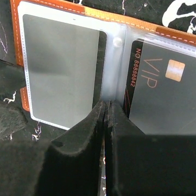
is the dark VIP card seen at (183,94) more right than the gripper fingers
Return a boolean.
true
Does the extended centerline of the gripper come within 2.1 centimeters of the pale grey card seen at (61,64)? Return a boolean.
false
